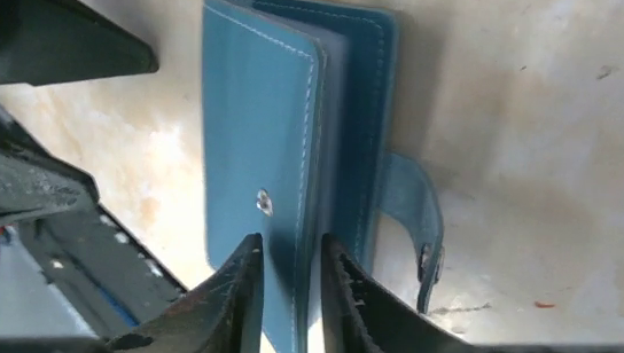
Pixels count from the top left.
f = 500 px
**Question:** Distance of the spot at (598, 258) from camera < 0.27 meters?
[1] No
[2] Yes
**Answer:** 2

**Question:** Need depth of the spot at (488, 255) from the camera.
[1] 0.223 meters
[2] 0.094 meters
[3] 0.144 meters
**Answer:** 3

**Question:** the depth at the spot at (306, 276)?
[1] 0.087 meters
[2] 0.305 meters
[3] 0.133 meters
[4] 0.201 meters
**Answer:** 3

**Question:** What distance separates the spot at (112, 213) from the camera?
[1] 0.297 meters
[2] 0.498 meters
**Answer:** 1

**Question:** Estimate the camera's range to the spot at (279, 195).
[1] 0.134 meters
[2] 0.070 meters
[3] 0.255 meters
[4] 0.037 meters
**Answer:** 1

